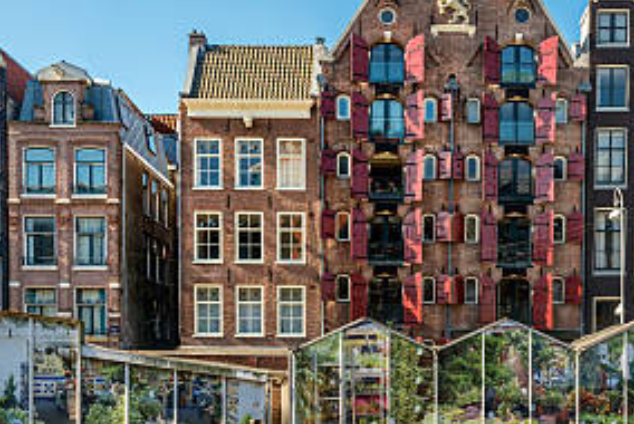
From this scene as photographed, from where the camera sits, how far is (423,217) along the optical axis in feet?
102

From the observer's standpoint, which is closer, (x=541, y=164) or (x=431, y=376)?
(x=431, y=376)

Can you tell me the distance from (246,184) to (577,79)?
15470 mm

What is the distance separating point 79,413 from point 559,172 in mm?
21159

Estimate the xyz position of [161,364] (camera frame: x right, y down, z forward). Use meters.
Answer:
(-4.45, 4.50, 21.55)

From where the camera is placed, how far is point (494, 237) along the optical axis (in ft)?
99.8

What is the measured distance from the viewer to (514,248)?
102 ft

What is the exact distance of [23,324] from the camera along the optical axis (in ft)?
73.1

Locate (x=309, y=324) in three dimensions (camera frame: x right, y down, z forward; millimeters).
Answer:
(-251, 5070, 32107)

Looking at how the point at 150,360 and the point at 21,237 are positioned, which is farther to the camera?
the point at 21,237

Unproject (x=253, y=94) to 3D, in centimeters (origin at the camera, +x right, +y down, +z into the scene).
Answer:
(-271, -522, 3243)

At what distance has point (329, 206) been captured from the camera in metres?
31.9

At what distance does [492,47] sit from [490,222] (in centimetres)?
770

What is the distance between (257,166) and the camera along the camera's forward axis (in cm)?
3242

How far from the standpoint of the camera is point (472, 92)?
31.2 metres

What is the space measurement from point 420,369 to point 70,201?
19162 mm

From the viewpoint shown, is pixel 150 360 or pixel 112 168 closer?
pixel 150 360

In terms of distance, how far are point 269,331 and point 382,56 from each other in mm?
13315

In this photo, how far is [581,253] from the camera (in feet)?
99.7

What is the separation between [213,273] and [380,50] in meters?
12.5

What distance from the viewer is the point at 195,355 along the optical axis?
3144cm
